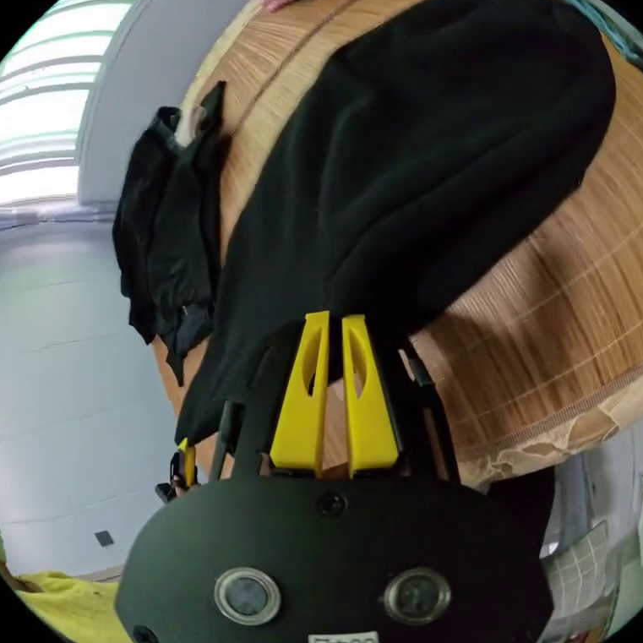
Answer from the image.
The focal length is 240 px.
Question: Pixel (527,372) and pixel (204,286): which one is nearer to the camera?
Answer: Pixel (527,372)

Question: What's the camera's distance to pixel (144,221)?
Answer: 47.6 centimeters

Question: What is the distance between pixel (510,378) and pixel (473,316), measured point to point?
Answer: 6.2 centimeters

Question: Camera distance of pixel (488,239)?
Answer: 13.6 centimeters

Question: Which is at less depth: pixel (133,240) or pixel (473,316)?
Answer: Pixel (473,316)

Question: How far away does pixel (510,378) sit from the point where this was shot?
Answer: 15.0 centimeters

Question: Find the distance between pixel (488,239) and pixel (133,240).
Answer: 79.2 centimeters

